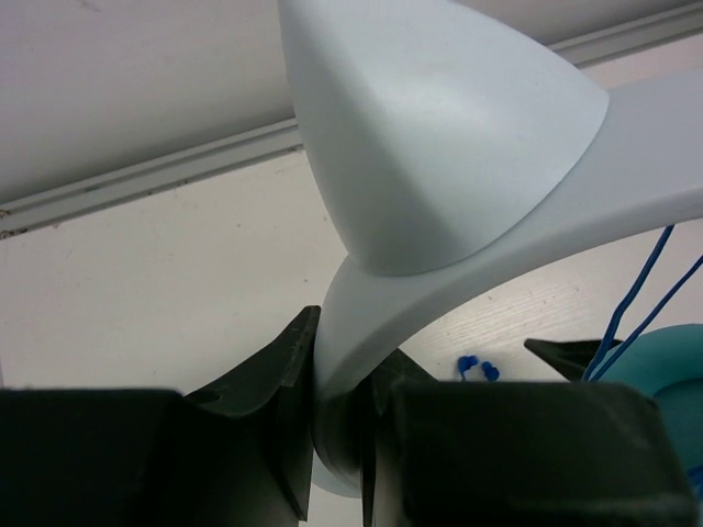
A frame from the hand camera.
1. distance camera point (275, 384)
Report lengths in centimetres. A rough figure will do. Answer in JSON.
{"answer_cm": 8}
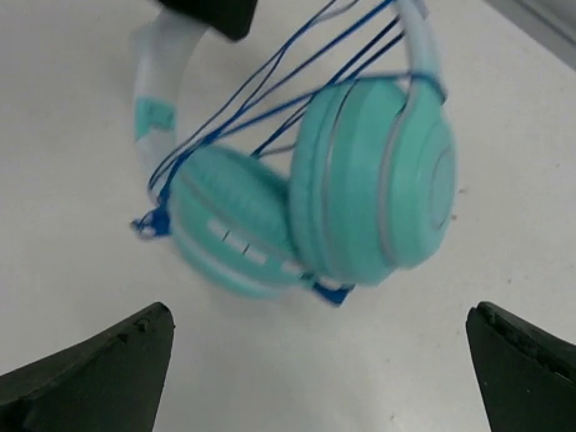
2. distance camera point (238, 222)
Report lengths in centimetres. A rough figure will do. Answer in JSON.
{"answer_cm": 21}
